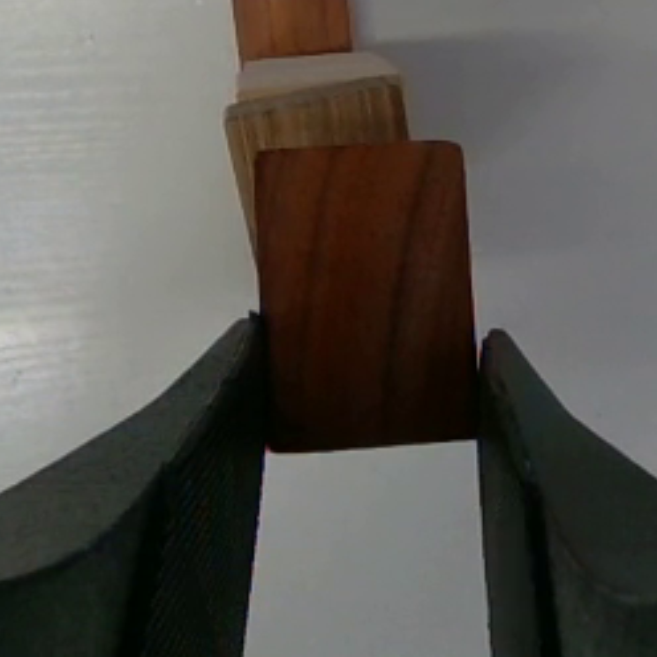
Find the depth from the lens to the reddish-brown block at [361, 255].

155 millimetres

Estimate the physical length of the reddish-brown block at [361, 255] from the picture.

45 millimetres

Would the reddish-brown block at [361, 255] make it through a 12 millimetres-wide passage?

nope

